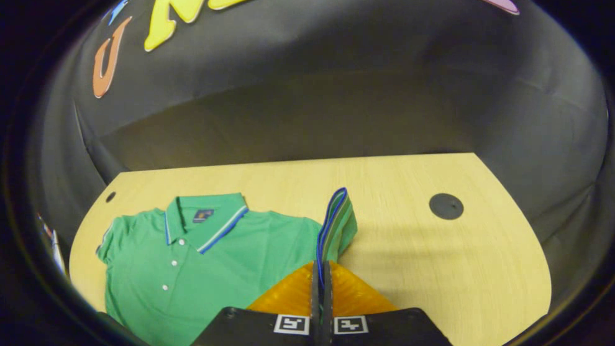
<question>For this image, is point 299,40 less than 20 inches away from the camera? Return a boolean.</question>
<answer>True</answer>
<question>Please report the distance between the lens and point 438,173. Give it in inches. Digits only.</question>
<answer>11.6</answer>
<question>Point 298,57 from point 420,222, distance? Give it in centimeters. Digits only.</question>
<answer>29.7</answer>
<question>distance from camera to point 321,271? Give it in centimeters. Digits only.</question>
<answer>11.5</answer>
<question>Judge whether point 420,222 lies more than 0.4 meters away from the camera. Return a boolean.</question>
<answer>False</answer>
